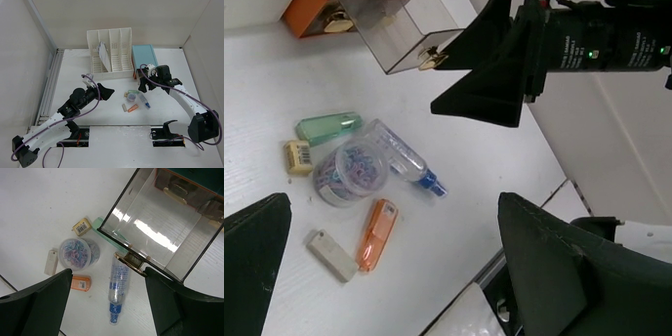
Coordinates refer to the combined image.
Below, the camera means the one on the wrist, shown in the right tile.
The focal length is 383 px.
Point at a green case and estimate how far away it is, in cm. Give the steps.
Location: (328, 126)
Edge pixels: (325, 115), (333, 138)
Apparent size = √((333 − 325)² + (138 − 115)²) = 24 px
Real size ≈ 2.7 cm
Depth = focal length × real size ÷ apparent size = 383 × 2.7 ÷ 24 = 43.1 cm
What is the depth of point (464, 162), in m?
0.58
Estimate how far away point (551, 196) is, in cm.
72.0
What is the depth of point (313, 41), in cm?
46.7
